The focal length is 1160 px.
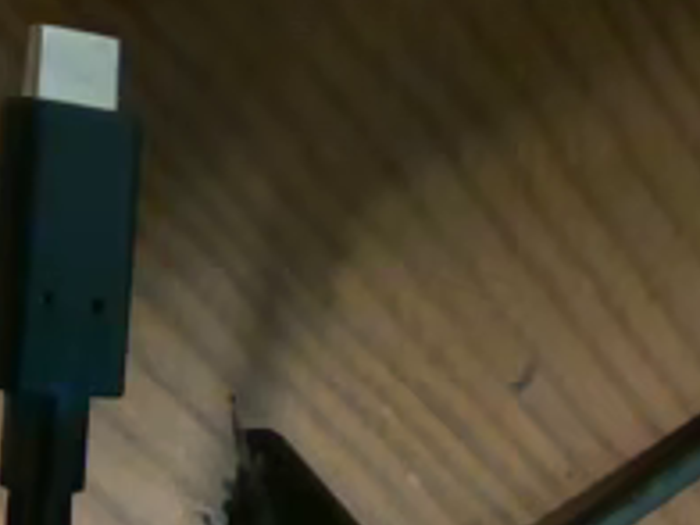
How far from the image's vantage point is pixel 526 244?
5.15 inches

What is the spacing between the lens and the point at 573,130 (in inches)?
4.85

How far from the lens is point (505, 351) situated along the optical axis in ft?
0.459

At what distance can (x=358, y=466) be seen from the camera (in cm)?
14.4

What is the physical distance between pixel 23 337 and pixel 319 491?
0.024m

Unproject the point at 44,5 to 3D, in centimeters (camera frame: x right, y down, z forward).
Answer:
(-2.5, -2.2, 9.4)

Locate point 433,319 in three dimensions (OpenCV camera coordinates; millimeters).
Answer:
(8, 6, 133)

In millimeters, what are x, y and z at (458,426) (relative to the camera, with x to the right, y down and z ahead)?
(11, 19, 145)

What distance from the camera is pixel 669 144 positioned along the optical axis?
0.129 meters

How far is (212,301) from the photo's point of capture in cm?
12.1

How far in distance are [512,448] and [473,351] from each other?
0.018 metres

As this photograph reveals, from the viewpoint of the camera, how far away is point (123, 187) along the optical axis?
3.45 inches

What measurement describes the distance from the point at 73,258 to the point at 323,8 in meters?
0.034

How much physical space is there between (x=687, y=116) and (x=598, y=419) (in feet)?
0.138

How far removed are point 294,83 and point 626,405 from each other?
6.6 cm

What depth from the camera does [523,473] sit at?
155 millimetres

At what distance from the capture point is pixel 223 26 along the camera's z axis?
0.102 meters
